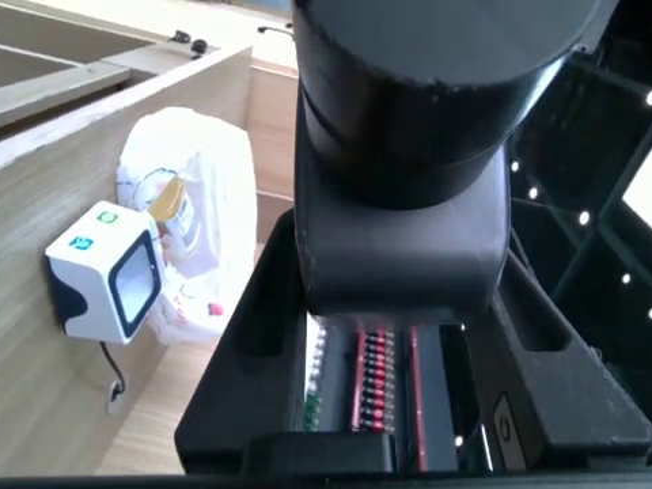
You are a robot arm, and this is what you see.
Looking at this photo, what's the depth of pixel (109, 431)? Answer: It's 64.0 centimetres away.
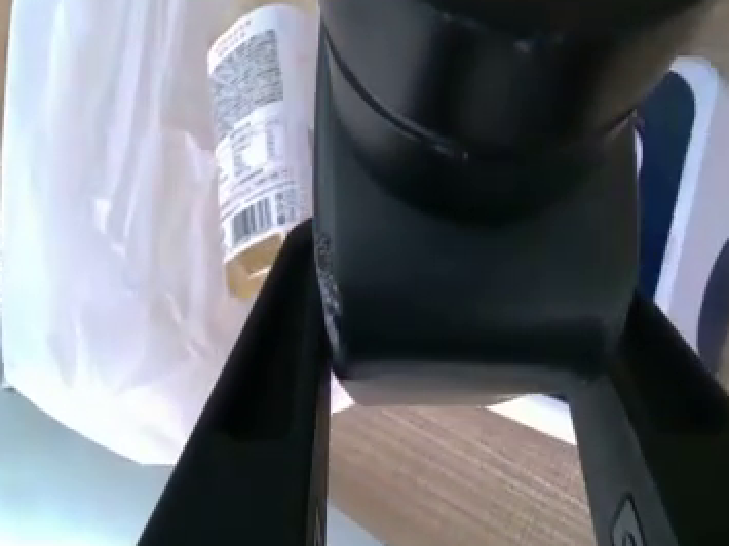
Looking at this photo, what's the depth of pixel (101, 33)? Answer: It's 31.7 centimetres away.
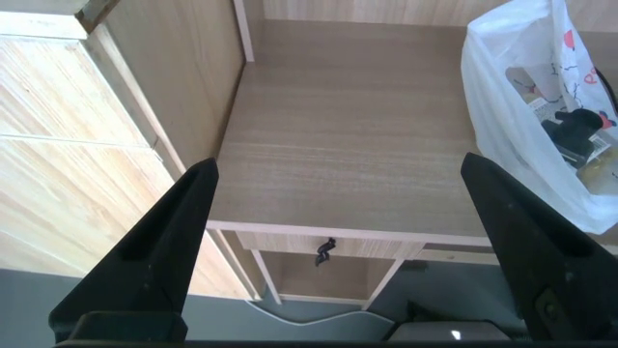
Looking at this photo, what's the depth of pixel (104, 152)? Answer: It's 35.0 centimetres away.
